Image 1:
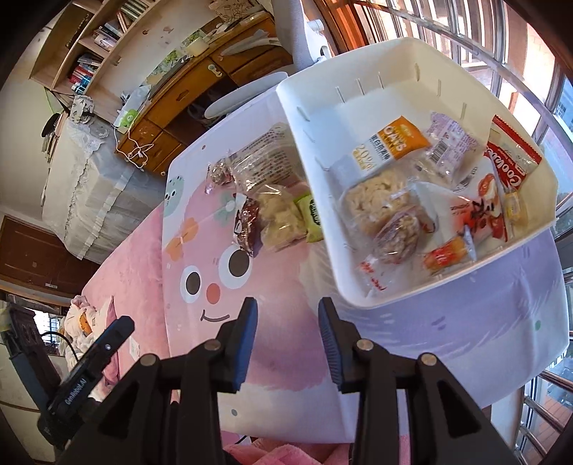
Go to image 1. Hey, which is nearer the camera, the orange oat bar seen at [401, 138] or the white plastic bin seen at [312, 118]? orange oat bar
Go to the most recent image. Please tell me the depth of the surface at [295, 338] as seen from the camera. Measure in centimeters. 25.4
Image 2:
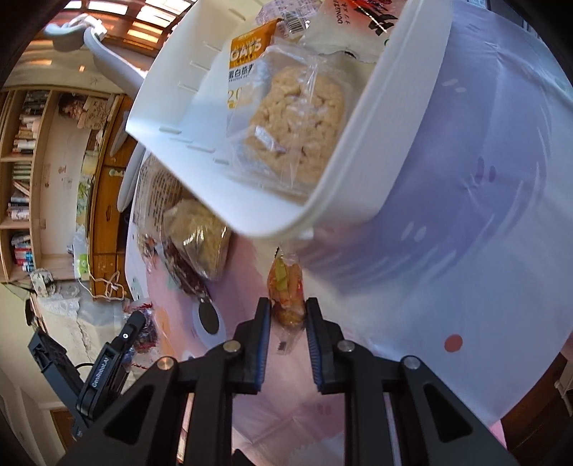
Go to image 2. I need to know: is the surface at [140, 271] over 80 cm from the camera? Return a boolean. False
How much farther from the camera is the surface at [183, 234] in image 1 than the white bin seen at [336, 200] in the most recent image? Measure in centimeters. 36.2
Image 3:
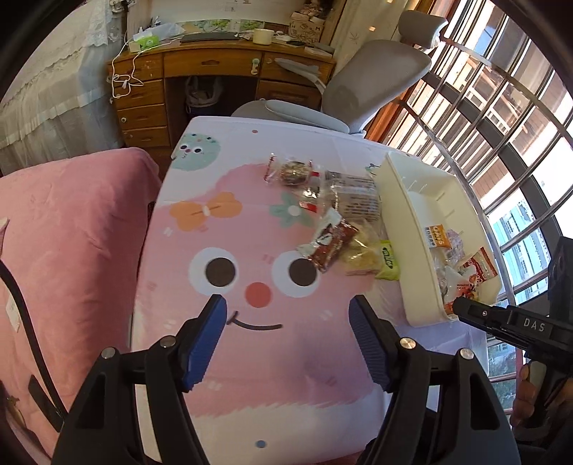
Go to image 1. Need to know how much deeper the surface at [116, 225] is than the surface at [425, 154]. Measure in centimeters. 121.8
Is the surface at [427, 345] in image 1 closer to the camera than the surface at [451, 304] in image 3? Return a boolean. True
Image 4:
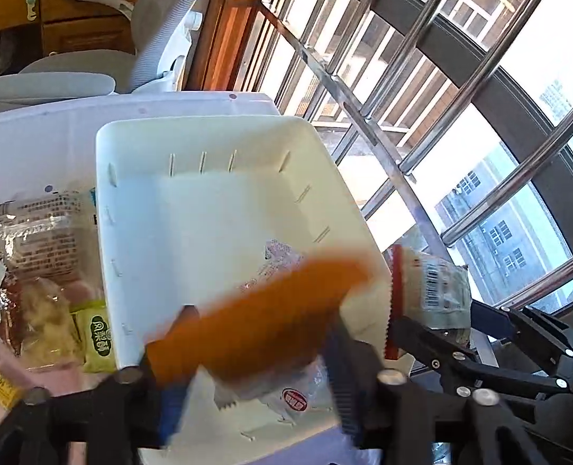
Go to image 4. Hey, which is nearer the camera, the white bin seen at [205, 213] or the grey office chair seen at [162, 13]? white bin
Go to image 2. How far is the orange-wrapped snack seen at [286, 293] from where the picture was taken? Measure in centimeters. 11.5
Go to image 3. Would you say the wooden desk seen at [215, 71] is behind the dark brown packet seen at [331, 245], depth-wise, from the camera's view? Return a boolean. True
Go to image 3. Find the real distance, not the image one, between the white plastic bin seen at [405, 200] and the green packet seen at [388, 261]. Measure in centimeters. 10.1
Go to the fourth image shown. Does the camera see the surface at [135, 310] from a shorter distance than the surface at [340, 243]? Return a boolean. True
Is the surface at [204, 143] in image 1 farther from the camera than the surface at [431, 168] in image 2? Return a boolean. True
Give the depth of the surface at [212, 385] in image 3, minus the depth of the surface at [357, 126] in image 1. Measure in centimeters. -6.6
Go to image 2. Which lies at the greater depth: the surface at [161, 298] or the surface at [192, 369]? surface at [161, 298]
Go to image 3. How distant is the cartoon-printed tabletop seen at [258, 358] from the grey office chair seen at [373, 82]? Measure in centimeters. 79.4
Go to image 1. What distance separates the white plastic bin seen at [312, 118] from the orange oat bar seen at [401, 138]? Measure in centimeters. 17.6
